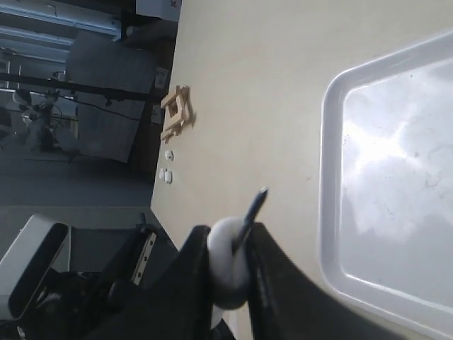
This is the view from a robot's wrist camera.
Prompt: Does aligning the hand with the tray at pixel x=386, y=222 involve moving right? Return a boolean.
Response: true

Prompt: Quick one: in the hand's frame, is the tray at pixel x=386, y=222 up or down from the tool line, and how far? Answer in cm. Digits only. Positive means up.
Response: -6.8

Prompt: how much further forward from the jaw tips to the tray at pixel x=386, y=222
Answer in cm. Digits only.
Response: 12.9

